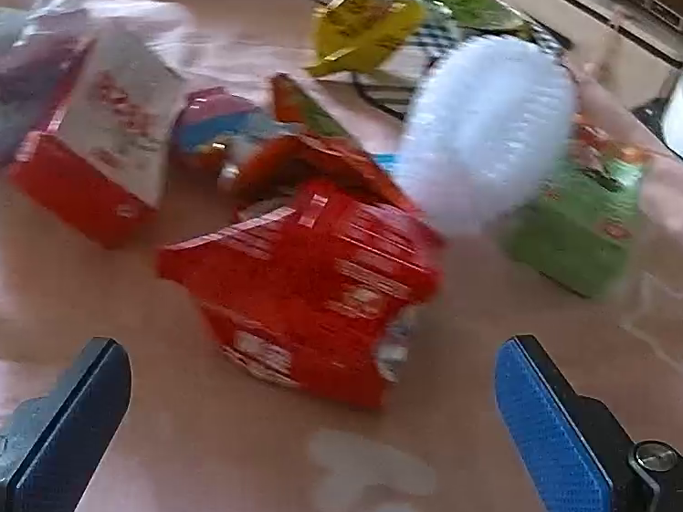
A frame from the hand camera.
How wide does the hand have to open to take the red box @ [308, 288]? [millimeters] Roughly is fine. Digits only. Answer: 70
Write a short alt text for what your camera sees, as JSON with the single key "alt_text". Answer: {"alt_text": "Crumpled snack wrappers, packages and a white round object on a pinkish surface, with two gripper fingers in the foreground"}
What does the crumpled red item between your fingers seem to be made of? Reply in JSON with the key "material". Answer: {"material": "thin, shiny plastic or foil packaging"}
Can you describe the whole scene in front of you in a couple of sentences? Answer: Several colourful wrappers and packages are scattered over a pinkish surface, including a crumpled red one in the middle, a red and white package on the left and a green one on the right. A white, roundish object stands out behind them near a yellow wrapper, and my two gripper fingers show at the bottom corners.
